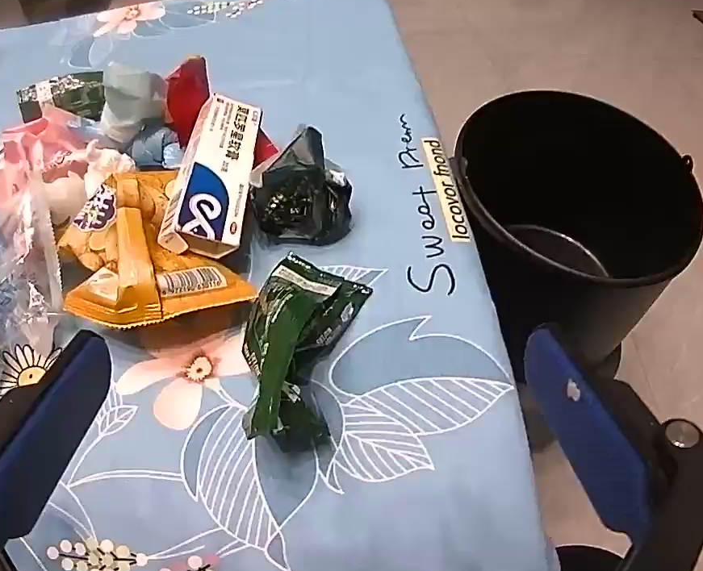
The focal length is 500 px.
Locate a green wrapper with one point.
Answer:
[298,352]

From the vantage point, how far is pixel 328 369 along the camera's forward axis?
0.941ft

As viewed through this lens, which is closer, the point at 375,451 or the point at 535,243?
the point at 375,451

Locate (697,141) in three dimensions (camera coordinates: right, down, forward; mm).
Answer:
(886, -313, 1000)

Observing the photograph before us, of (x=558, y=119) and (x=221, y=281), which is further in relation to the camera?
(x=558, y=119)

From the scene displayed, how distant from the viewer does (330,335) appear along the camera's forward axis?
0.28 metres

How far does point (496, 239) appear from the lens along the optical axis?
32.6cm

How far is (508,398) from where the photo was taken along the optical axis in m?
0.27

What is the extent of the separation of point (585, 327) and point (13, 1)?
8.763 ft

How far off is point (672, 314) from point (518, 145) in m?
0.54

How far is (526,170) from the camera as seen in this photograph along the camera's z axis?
18.74 inches

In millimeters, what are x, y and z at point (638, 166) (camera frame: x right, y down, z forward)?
(277, -101, 411)

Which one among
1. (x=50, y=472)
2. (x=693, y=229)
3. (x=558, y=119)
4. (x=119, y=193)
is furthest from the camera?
(x=558, y=119)

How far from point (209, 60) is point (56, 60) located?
0.23 metres

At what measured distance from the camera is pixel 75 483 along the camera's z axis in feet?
0.80

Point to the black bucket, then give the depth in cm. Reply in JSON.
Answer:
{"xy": [580, 207], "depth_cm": 49.6}

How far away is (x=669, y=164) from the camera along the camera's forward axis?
0.37 metres

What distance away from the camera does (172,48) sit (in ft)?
1.63

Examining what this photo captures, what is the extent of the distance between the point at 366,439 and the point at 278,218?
14.8cm
